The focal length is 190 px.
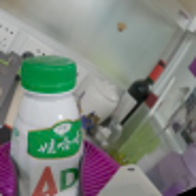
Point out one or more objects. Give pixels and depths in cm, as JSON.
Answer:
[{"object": "white bottle", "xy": [49, 147], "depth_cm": 10.2}]

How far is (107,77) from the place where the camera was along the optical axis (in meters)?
0.584

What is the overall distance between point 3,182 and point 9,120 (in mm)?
311

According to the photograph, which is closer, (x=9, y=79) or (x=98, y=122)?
(x=9, y=79)

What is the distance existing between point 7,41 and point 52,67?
0.450 meters

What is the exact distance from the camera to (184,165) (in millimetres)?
260

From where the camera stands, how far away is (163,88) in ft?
1.920

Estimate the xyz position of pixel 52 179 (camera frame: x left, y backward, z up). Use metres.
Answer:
(0.025, -0.109, -0.053)

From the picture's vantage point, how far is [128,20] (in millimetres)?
523

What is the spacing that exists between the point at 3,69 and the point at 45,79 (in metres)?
0.448

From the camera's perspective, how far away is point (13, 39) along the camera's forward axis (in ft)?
1.504

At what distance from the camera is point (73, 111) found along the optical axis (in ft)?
0.361

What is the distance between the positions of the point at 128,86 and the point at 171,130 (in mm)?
249

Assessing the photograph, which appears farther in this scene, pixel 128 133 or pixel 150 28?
pixel 150 28

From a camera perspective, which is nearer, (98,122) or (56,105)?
(56,105)

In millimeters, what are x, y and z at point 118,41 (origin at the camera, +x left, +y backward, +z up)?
(-67, -553, 168)

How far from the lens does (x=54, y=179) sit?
0.358 feet

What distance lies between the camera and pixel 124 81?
24.69 inches
